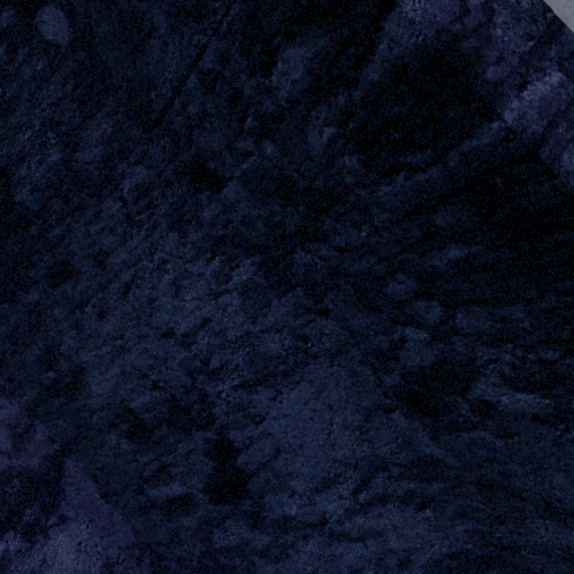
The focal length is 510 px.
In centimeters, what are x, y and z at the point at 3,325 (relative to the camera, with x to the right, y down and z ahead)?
(-184, 25, 309)

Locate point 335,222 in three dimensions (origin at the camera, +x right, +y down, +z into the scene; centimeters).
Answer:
(19, -29, 223)

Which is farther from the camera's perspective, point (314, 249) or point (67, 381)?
point (67, 381)

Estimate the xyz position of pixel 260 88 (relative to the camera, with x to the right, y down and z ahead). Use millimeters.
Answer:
(-108, -796, 1956)

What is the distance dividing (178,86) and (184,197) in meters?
0.62

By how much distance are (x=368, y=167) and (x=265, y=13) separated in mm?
667

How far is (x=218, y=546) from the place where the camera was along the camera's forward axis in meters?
3.38

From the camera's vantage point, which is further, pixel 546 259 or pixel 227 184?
pixel 227 184

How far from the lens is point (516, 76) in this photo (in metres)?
1.61

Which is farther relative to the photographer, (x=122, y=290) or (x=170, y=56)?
(x=122, y=290)

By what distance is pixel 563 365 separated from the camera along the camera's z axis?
203cm

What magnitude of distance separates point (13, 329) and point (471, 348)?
8.65ft

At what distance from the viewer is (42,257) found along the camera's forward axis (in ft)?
9.47

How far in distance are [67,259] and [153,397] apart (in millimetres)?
988

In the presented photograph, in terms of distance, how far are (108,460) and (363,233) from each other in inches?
90.8

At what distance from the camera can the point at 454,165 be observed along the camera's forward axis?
172 cm

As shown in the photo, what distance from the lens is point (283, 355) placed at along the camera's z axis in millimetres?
2874

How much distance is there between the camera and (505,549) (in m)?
3.00

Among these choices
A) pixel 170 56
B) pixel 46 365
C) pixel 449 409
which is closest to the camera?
pixel 170 56

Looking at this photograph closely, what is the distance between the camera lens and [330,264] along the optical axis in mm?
2419

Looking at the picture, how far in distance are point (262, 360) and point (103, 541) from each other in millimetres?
1589

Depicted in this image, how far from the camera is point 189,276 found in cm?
280

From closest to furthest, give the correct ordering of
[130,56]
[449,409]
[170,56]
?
[170,56] < [130,56] < [449,409]
